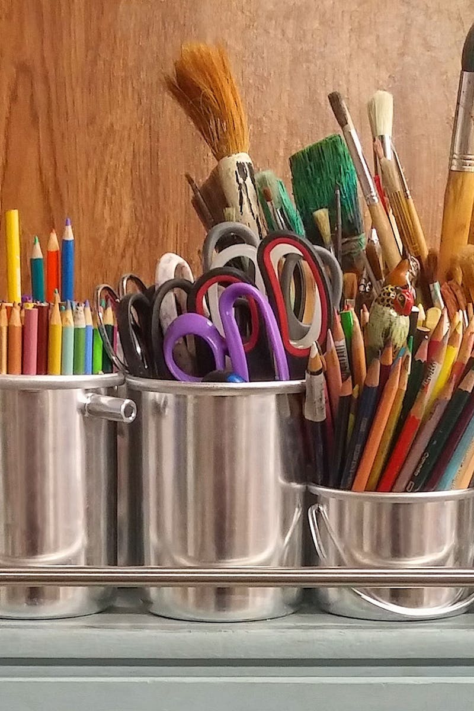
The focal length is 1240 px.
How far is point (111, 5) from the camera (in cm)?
81.2
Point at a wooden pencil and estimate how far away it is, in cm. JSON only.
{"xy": [316, 412], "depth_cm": 64.1}
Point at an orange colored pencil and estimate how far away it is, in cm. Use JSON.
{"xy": [377, 429], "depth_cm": 63.3}
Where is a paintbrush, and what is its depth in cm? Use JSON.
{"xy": [219, 122], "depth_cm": 70.0}
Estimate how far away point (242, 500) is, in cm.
64.1
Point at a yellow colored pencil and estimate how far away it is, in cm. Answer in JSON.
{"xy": [389, 426], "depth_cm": 63.6}
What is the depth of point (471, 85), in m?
0.687
